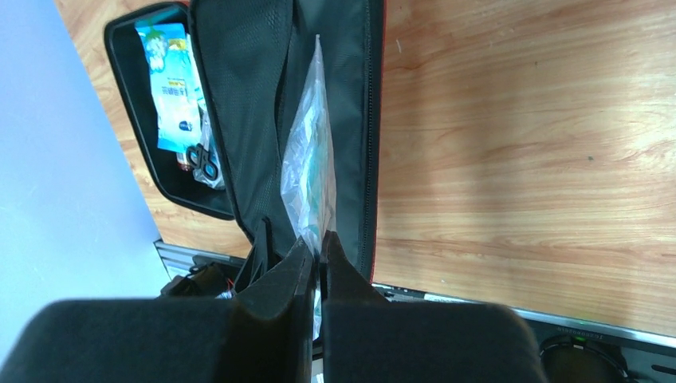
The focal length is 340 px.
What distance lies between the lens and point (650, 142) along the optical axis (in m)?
0.231

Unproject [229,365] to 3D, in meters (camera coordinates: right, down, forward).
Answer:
(-0.011, 0.018, 0.035)

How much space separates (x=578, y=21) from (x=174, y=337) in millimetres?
294

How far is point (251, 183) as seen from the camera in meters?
0.369

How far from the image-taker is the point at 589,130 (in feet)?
0.814

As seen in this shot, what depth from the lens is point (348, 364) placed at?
0.030 m

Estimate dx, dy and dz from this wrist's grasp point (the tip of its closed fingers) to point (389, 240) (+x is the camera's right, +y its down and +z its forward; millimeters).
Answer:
(70, 41, 257)

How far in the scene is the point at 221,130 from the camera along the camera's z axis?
0.356 meters

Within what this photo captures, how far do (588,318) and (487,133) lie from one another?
188mm

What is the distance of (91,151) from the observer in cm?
78.9

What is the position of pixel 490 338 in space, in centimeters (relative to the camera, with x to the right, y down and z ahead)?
(1.4, 1.4, 3.1)

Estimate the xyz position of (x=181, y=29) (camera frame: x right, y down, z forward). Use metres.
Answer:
(-0.191, -0.199, 0.423)

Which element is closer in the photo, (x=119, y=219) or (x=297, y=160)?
(x=297, y=160)

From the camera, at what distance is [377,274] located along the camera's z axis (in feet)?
1.446

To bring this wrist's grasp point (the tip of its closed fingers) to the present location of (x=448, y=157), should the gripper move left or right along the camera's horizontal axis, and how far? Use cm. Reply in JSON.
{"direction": "right", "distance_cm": 11.3}

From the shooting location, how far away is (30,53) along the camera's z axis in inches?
28.06

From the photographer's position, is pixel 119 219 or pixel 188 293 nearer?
pixel 188 293

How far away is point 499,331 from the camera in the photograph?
0.031 m

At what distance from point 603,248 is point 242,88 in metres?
0.341

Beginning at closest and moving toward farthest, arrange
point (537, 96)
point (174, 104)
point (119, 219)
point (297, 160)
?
1. point (297, 160)
2. point (537, 96)
3. point (174, 104)
4. point (119, 219)

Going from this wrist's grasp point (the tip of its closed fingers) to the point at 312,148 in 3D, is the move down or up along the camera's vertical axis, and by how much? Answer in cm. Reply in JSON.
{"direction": "up", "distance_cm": 3.6}

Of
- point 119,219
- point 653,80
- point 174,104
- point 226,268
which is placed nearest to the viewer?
point 653,80

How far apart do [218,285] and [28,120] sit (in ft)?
1.739

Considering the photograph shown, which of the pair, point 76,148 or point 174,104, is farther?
point 76,148

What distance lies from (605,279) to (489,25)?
227 millimetres

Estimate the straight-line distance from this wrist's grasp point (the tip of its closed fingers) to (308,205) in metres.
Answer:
0.022

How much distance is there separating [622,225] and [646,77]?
10.8cm
